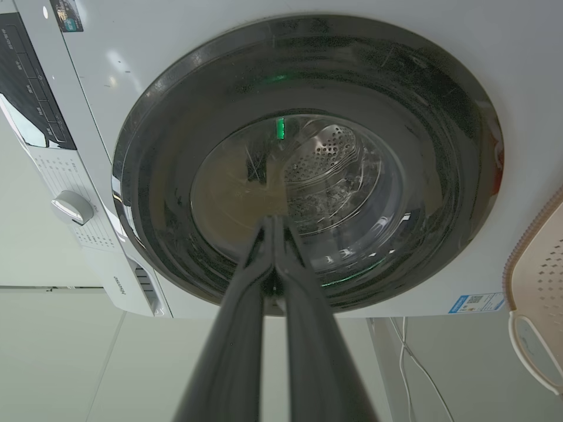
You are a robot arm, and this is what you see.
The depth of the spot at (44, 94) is 0.332 m.
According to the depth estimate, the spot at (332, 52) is 0.252 m from the camera.
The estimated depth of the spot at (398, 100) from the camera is 0.295 m.
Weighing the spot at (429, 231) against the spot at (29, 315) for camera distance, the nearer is the spot at (429, 231).
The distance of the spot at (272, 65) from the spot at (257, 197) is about 0.232 m.
